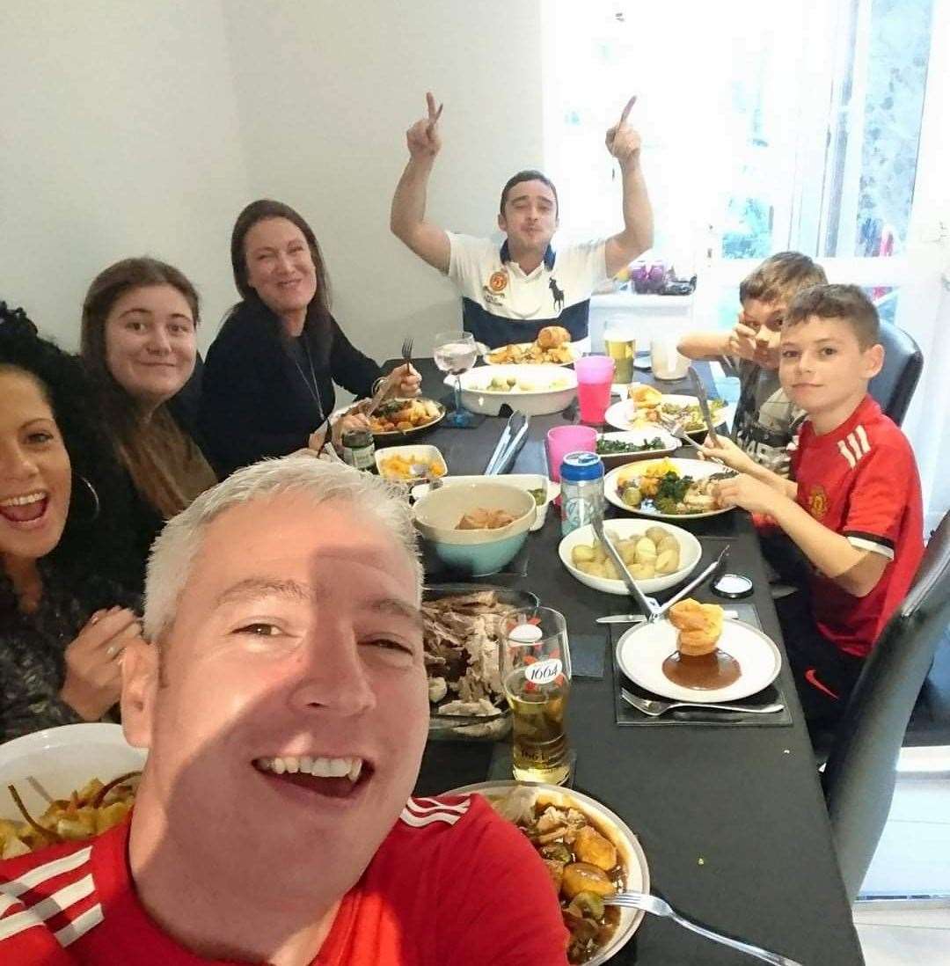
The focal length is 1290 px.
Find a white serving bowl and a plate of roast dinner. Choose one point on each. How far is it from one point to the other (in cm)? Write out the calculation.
White serving bowl: pixel (623, 533), depth ≈ 225.8 cm
Plate of roast dinner: pixel (699, 656), depth ≈ 186.1 cm
Gap in the image plane ≈ 17.4 cm
Depth gap = 225.8 - 186.1 = 39.7 cm
Straight-line distance = √(gap in the image plane² + depth gap²) = √(17.4² + 39.7²) = 43.3 cm
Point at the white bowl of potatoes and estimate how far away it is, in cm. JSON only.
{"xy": [636, 551], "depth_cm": 215.7}
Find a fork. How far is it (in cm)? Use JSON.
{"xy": [668, 706], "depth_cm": 177.6}
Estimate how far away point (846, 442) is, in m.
2.398
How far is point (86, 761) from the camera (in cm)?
163.6
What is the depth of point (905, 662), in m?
1.862
